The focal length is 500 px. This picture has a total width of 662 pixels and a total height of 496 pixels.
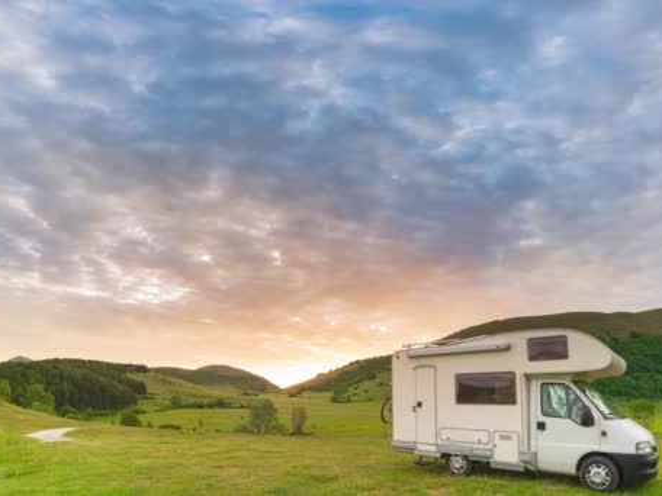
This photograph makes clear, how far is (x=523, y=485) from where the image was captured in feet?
41.9

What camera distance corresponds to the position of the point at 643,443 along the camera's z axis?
1215 centimetres

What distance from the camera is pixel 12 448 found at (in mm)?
22335

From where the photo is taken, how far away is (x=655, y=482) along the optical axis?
13448mm

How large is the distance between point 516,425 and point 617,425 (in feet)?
8.17

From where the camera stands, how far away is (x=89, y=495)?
1297cm

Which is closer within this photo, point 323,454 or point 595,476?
point 595,476

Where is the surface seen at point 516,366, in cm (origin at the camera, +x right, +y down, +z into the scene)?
(523, 337, 1412)

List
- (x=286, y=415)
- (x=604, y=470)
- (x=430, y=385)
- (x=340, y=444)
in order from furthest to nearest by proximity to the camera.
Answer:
(x=286, y=415), (x=340, y=444), (x=430, y=385), (x=604, y=470)

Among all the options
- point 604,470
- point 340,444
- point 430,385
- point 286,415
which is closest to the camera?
point 604,470

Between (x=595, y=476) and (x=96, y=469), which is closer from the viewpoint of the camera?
(x=595, y=476)

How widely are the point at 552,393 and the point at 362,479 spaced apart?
5988mm

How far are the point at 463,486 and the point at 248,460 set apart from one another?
10458 mm

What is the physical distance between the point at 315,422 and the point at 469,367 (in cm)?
6132

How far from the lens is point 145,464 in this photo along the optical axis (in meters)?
18.9

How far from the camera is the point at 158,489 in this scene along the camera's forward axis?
1396 cm

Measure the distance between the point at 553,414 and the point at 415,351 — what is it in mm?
4528

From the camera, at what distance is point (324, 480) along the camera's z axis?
49.1 ft

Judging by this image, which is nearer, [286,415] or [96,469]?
[96,469]

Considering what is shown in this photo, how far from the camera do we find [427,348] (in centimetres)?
1615

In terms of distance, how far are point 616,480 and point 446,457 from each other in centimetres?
484

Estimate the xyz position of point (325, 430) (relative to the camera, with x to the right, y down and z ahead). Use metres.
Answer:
(-0.63, 23.82, 65.20)

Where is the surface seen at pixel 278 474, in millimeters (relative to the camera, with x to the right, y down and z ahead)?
(-1697, 7340, 16136)
